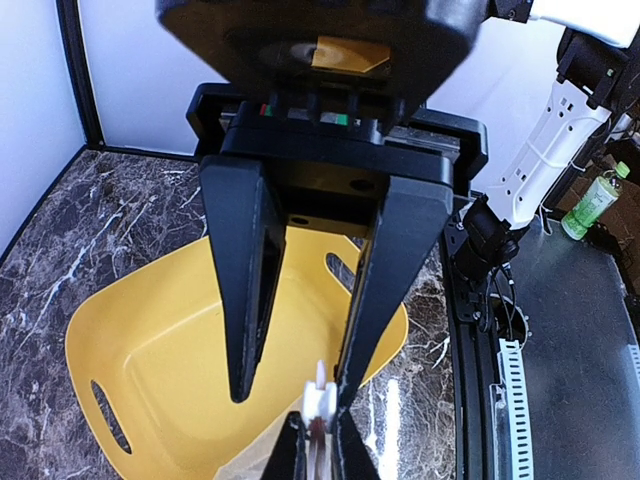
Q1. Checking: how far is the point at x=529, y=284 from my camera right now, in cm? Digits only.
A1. 52.9

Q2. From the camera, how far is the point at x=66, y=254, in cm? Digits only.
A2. 43.2

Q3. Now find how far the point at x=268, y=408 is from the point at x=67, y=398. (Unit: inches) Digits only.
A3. 9.8

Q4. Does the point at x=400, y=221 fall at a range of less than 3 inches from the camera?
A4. No

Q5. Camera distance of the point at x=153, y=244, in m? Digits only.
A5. 0.472

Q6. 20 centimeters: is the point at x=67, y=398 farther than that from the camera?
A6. Yes

